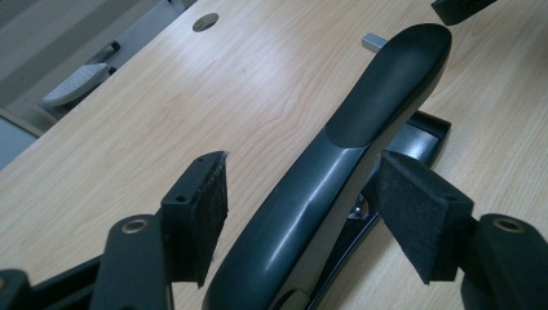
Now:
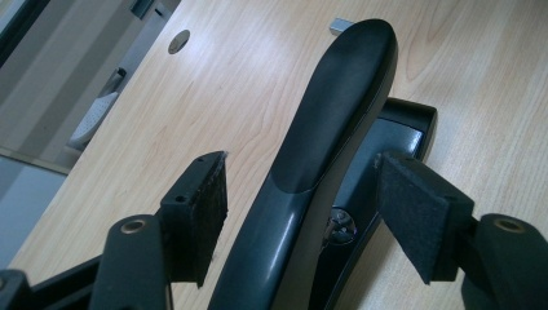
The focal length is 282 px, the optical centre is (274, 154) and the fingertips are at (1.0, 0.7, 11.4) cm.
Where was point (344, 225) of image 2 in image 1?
[358, 204]
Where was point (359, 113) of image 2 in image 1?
[413, 96]
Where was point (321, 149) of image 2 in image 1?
[378, 114]
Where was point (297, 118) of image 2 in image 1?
[358, 88]
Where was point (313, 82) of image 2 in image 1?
[374, 63]
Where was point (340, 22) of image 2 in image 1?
[373, 37]
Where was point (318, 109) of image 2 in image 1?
[379, 82]
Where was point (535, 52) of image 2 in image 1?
[538, 94]
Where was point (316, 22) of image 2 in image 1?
[348, 33]
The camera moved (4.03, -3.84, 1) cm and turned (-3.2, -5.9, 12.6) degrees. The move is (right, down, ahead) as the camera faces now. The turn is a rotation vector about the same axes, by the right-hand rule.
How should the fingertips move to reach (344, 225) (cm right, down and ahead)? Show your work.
Same point in image 1: (358, 204)
Lens distortion: small
Without the rotation = (358, 204) rotated by (3.2, 5.9, -12.6) degrees = (397, 166)
Disparity in y = 166 - 225 = -59 px
Pixels from centre = 166 - 154 = 12 px
Depth = (focal length × move down - pixels from centre × move ahead) / disparity = (282 × (-3.84) - 12 × 1) / (-59) = (-1082.88 - 12) / (-59) = -1094.88 / (-59) = 18.6 cm
Right of the camera = (x - centre x) × depth / focal length = (344 - 274) × 18.6 / 282 = 4.6 cm
Down from the camera = (y - centre y) × depth / focal length = (225 - 154) × 18.6 / 282 = 4.7 cm
Offset = (right, down, depth) - fingertips = (4.6, 4.7, 18.6) - (1.0, 0.7, 11.4) = (3.6, 4.0, 7.2) cm
Is that point where the fingertips would close? no
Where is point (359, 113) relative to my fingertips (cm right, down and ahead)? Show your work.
Same point in image 1: (413, 96)
Lens distortion: small
Without the rotation = (413, 96) rotated by (3.2, 5.9, -12.6) degrees = (434, 41)
Disparity in x = 434 - 359 = 75 px
Pixels from centre = 434 - 274 = 160 px
Depth = (focal length × move right - pixels from centre × move ahead) / disparity = (282 × 4.03 - 160 × 1) / 75 = (1136.46 - 160) / 75 = 976.46 / 75 = 13.0 cm
Right of the camera = (x - centre x) × depth / focal length = (359 - 274) × 13.0 / 282 = 3.9 cm
Down from the camera = (y - centre y) × depth / focal length = (113 - 154) × 13.0 / 282 = -1.9 cm
Offset = (right, down, depth) - fingertips = (3.9, -1.9, 13.0) - (1.0, 0.7, 11.4) = (2.9, -2.6, 1.6) cm
Is that point where the fingertips would close? no
